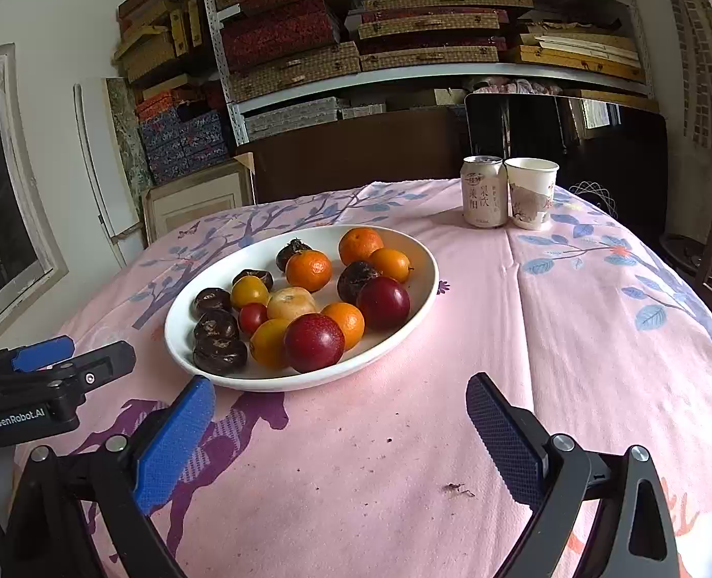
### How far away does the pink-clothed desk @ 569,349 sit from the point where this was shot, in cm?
I'd estimate 18.9 cm.

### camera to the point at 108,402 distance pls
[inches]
8.5 in from the camera.

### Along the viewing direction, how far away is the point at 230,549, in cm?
The point at 230,549 sits about 11.5 cm away.

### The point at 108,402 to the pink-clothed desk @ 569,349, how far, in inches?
15.5 in or so.

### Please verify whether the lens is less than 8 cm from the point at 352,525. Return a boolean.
False

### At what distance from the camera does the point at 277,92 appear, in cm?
The point at 277,92 sits about 104.3 cm away.

